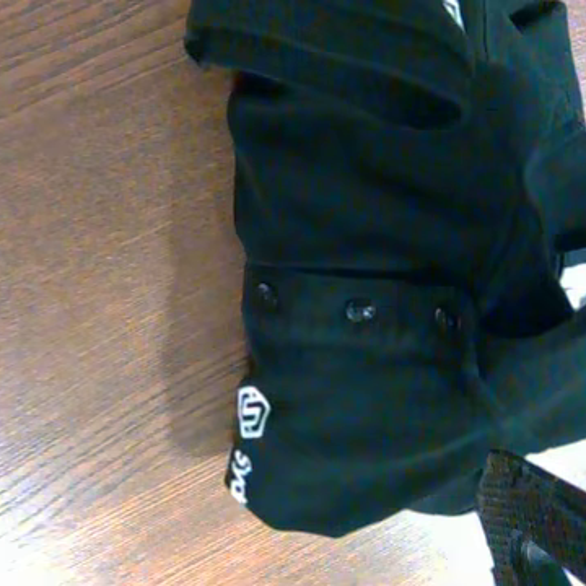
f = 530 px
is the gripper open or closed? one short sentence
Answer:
i can't tell, since only part of what looks like the gripper shows at the bottom right corner.
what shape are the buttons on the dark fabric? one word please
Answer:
round
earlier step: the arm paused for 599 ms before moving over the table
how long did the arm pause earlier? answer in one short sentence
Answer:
it paused for 599 ms.
Compute the lateral displacement of the spot at x=581, y=285 from the center of the fingertips. No need to be exact.
Answer:
right 7 inches
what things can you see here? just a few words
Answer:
dark garment with buttons, wooden surface, part of a black gripper
